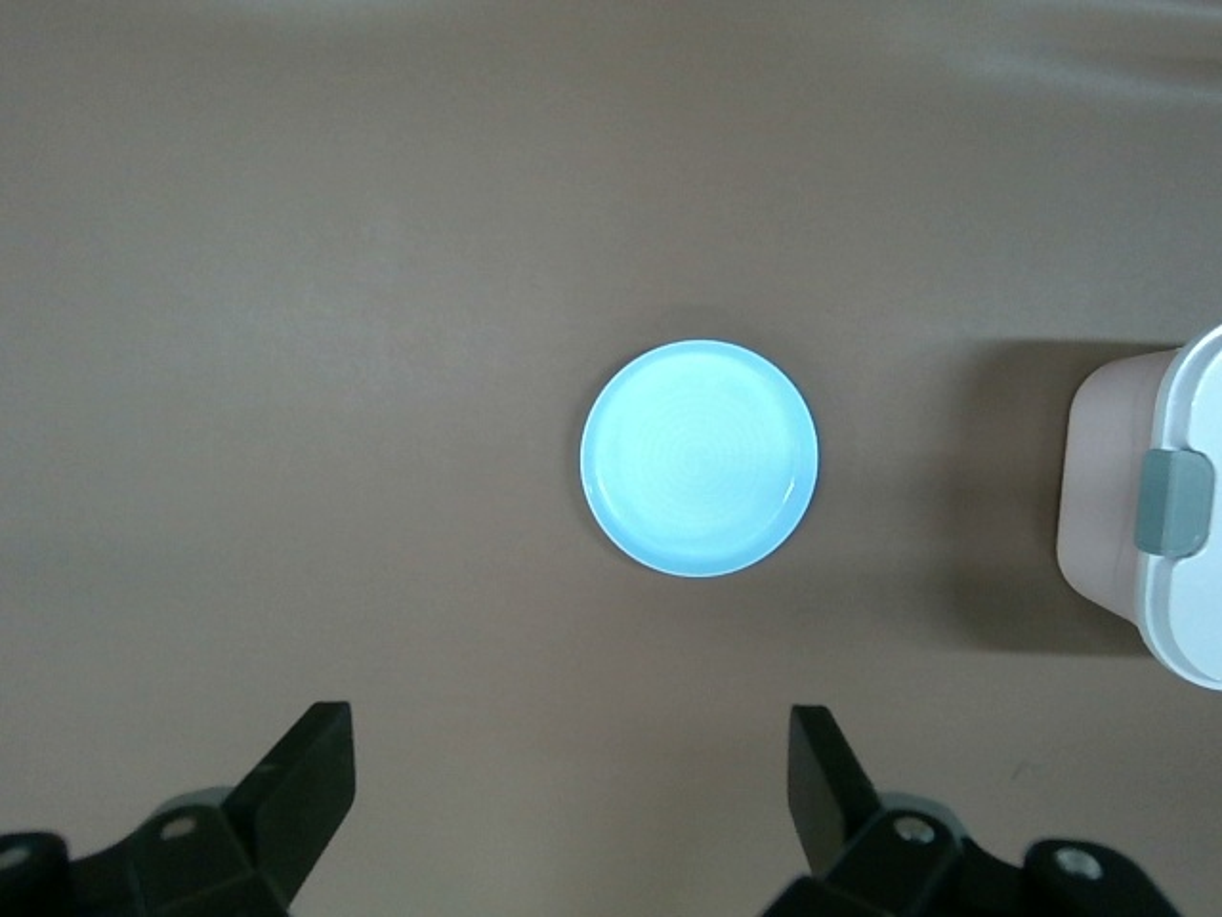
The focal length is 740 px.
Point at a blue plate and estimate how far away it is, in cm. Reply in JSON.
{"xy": [701, 461], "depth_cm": 59.3}
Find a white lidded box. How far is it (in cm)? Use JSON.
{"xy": [1165, 518], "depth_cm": 44.8}
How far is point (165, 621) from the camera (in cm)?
60.6
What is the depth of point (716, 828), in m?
0.628
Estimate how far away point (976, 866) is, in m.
0.103
